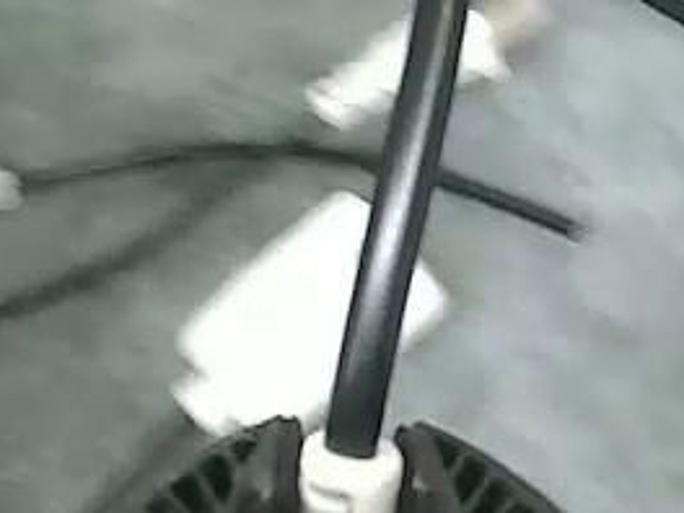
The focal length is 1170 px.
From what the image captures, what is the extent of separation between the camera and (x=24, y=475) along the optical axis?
26.1 cm

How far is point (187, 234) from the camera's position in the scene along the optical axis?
0.26 metres

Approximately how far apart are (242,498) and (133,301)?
153 millimetres

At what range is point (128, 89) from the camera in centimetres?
26.5

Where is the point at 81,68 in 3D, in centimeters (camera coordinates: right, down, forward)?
(-5.8, -4.2, 26.6)

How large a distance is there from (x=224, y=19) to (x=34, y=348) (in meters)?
0.08

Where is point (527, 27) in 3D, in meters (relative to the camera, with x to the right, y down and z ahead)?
(0.042, -0.052, 0.263)

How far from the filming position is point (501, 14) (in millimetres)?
262

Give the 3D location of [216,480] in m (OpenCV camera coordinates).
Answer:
(-0.013, 0.023, 0.121)

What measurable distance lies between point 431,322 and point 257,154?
5.4 centimetres

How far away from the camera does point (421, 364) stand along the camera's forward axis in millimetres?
260

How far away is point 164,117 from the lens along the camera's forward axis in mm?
265

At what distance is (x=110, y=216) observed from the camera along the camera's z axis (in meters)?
0.26

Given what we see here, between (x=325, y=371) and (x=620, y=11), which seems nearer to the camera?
(x=325, y=371)

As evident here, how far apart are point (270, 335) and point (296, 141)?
4.8 cm

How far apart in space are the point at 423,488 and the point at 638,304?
0.497ft

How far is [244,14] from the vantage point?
265mm

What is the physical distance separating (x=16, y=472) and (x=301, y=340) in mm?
72

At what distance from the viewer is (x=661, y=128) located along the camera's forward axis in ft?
0.86
